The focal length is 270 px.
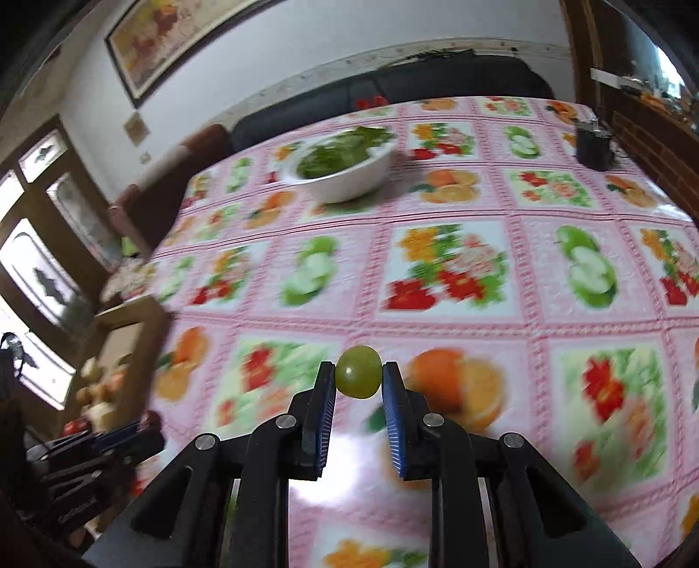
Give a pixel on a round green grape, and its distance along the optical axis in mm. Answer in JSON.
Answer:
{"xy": [357, 372], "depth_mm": 115}

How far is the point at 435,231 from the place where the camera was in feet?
0.751

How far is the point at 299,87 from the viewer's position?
1230mm

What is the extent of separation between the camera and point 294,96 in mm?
1223

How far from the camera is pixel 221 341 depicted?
229 mm

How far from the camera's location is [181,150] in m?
1.165

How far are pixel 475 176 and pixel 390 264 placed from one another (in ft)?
0.550

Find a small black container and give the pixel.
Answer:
[593, 147]

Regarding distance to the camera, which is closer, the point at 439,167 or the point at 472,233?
the point at 472,233

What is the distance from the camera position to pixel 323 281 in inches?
9.19

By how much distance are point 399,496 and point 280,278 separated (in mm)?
212

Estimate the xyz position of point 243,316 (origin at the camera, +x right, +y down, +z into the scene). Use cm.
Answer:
(-10.8, 1.5, 24.0)

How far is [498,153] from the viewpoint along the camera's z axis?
11.32 inches

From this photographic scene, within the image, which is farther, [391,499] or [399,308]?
[399,308]

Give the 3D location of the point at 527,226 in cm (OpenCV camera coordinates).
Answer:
(15.2, -6.6, 19.9)

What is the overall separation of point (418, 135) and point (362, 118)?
11.2cm

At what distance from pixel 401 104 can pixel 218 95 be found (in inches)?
68.22

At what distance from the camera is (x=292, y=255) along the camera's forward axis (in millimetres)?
272

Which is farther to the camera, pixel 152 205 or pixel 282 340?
pixel 152 205
